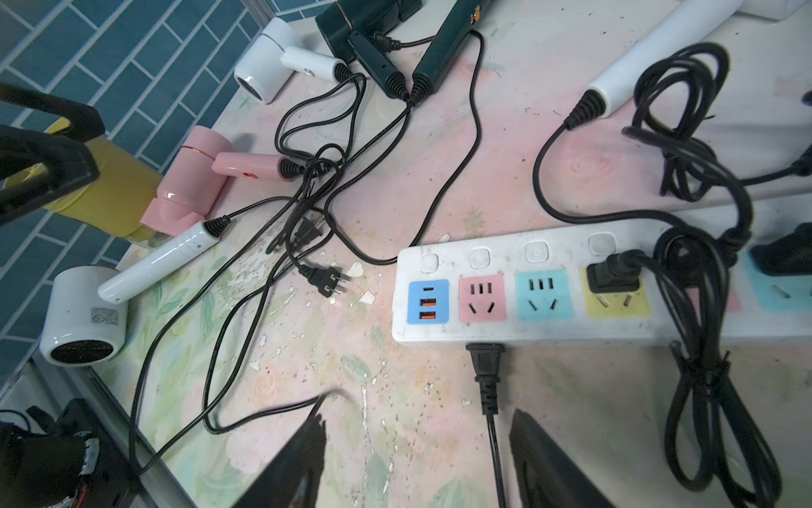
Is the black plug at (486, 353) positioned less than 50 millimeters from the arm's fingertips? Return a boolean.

False

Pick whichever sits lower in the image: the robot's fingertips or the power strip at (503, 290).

The robot's fingertips

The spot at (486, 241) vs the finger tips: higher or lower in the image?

Higher

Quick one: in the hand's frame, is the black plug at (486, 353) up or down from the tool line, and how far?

Down: 56 millimeters

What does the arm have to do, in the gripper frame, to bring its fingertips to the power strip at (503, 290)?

Right: 68 millimeters, down: 23 millimeters, forward: 117 millimeters

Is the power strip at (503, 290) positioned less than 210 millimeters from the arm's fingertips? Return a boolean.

True

